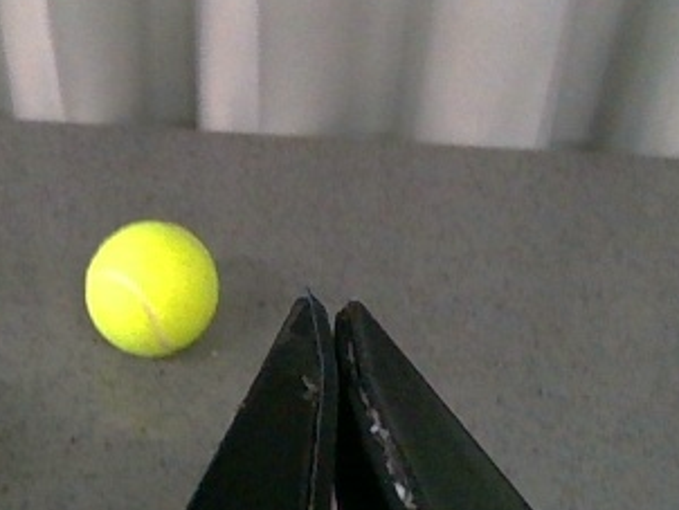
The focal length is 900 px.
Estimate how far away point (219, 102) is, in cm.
64.6
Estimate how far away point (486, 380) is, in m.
0.46
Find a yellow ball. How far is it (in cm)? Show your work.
Pixel: (154, 272)
Endpoints: (151, 221), (151, 356)
Span in pixels = 356 - 221 = 135 px
Actual span ≈ 6.7 cm
Depth = focal length × actual span / span in pixels = 900 × 6.7 / 135 = 44.7 cm
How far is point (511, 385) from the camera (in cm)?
45.3
